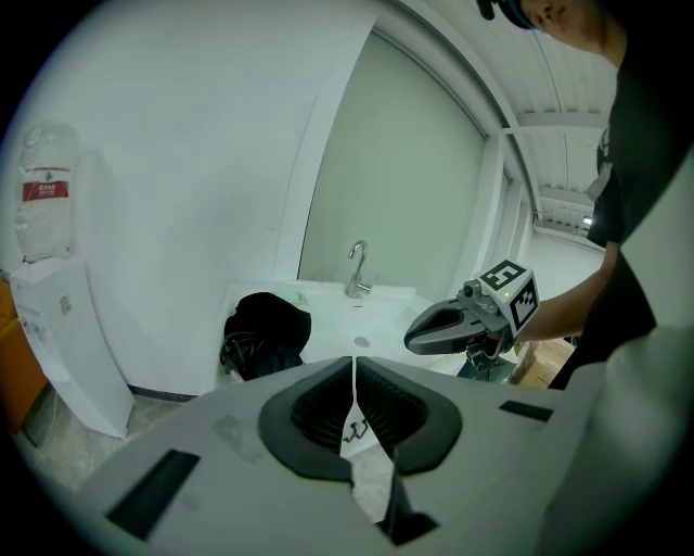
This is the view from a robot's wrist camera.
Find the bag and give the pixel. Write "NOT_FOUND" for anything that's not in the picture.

267,330

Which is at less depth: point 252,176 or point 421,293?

Going with point 252,176.

